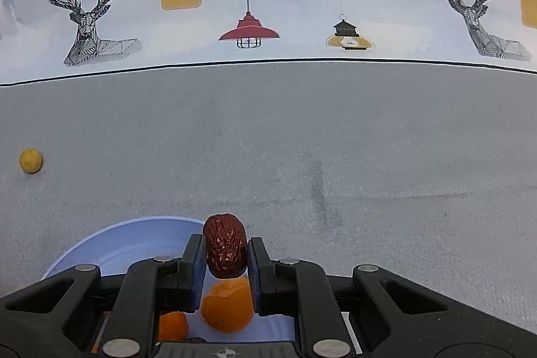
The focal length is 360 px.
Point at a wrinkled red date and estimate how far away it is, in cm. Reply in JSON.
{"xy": [223, 232], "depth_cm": 13.8}
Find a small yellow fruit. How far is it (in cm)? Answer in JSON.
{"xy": [30, 158], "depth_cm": 34.1}
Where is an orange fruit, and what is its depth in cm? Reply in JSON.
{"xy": [226, 305], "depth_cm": 21.2}
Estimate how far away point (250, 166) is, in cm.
32.6
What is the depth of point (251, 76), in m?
0.419
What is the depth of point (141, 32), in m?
0.506
